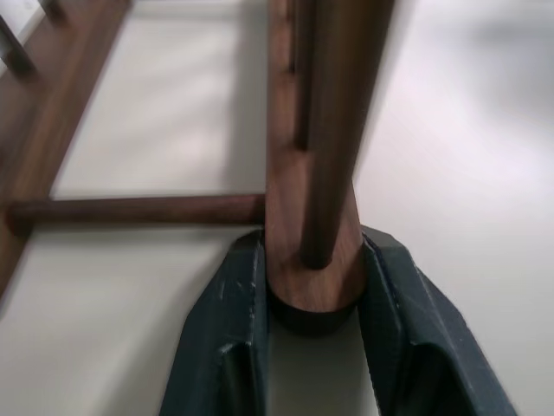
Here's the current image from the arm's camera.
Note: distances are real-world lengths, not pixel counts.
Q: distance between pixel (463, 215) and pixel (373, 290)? 56 mm
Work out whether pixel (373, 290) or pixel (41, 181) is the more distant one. Pixel (41, 181)
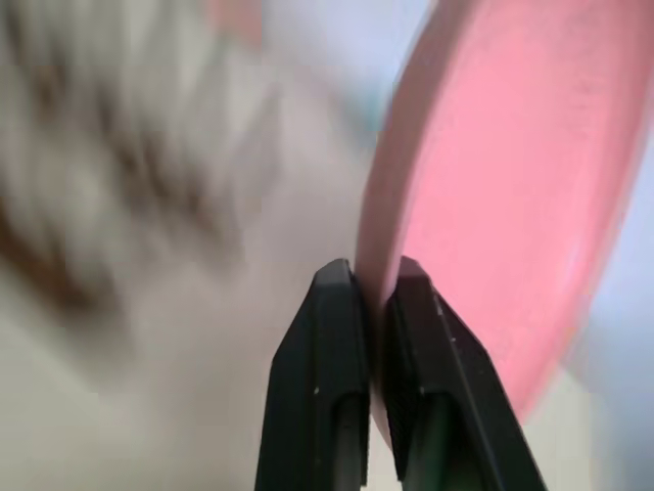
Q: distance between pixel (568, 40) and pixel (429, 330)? 135 mm
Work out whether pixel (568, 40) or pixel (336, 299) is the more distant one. Pixel (568, 40)
